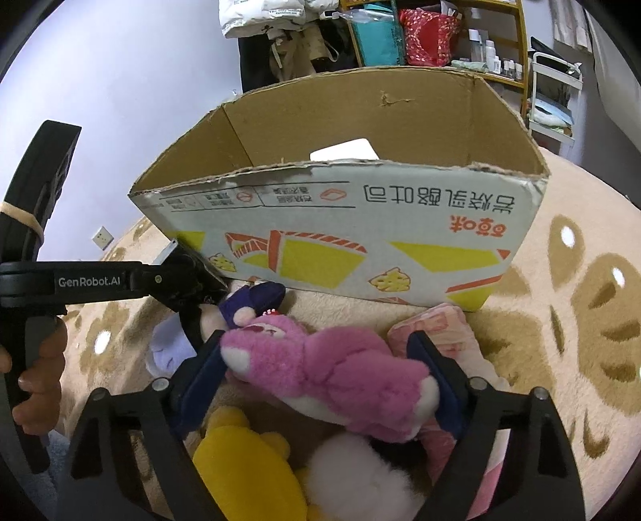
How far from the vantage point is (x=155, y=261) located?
0.511 feet

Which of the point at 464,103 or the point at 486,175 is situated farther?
the point at 464,103

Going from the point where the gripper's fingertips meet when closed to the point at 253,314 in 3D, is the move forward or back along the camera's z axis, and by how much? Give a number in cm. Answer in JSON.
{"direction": "forward", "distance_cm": 2.0}

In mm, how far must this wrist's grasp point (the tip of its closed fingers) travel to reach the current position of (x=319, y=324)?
40

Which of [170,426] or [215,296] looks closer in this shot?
[170,426]

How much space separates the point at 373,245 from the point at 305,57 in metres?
1.119

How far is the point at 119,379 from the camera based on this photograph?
174mm

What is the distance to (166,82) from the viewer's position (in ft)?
2.385

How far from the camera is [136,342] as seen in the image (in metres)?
0.198

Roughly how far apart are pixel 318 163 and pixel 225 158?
0.645 ft

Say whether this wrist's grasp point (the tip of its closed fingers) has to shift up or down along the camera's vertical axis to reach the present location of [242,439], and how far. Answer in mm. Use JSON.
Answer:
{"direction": "down", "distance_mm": 52}

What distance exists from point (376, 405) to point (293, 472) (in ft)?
0.254

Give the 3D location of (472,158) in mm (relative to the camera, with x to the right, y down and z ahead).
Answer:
(133, -93, 171)

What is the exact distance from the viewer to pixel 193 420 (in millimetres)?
63

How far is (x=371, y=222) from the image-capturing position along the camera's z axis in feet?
0.325

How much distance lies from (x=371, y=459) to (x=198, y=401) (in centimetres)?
7.9

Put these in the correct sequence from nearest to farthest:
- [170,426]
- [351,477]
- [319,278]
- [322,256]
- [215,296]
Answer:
[170,426]
[351,477]
[322,256]
[319,278]
[215,296]

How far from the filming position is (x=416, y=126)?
0.178 metres

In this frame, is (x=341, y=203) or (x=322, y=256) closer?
(x=341, y=203)

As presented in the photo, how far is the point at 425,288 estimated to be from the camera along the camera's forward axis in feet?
0.433

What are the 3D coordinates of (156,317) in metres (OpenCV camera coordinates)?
(-0.168, 0.053, 0.211)

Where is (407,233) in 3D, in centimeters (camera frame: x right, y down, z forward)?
(3.7, -1.4, 9.8)

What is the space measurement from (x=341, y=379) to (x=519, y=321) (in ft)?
0.447

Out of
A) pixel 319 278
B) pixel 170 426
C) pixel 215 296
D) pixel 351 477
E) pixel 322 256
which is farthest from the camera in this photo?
pixel 215 296

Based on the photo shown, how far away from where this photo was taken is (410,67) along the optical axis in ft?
0.449

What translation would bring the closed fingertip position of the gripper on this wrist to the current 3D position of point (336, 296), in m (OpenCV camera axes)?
(0.011, -0.015, 0.049)
